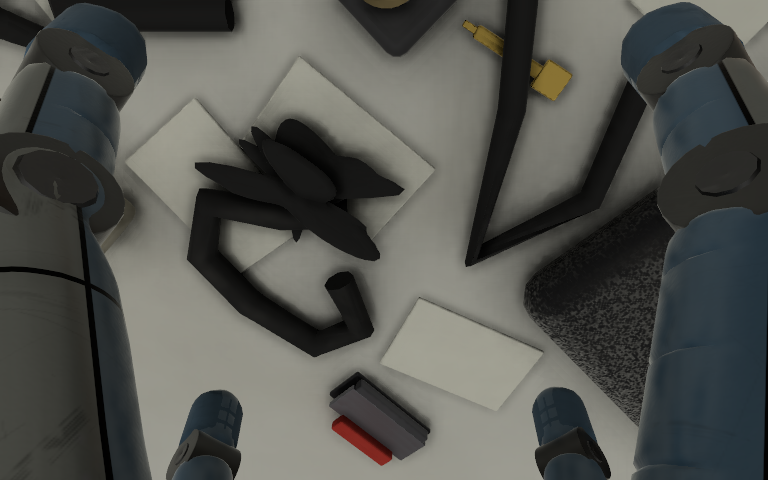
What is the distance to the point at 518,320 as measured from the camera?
14.17 inches

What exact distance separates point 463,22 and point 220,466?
250mm

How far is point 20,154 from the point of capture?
0.060 meters

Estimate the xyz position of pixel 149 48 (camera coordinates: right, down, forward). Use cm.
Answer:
(-14.4, -11.8, 29.0)

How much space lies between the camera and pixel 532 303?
31.3cm

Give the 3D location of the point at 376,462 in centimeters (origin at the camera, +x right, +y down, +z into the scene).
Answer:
(-0.6, 19.0, 40.4)

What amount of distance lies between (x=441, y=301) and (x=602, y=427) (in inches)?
7.40

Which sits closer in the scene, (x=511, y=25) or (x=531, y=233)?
(x=511, y=25)

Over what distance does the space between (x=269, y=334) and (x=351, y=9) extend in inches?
9.90

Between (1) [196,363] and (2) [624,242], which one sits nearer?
(2) [624,242]

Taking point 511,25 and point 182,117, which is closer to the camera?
point 511,25

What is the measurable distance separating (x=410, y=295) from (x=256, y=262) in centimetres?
11.8

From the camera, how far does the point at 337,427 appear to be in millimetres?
388

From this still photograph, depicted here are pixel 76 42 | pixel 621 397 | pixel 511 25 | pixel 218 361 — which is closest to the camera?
pixel 76 42

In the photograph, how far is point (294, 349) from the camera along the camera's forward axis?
0.387 meters

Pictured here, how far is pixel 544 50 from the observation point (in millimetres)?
275

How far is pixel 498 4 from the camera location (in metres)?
0.266

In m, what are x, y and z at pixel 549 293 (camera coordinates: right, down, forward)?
(0.107, 0.035, 0.305)

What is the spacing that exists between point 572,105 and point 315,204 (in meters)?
0.170

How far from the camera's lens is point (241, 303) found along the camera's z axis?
34.6cm

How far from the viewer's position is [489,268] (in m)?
0.342

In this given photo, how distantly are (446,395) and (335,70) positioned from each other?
0.893 ft

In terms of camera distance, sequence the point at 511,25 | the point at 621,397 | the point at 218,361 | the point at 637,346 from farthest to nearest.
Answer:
the point at 218,361, the point at 621,397, the point at 637,346, the point at 511,25
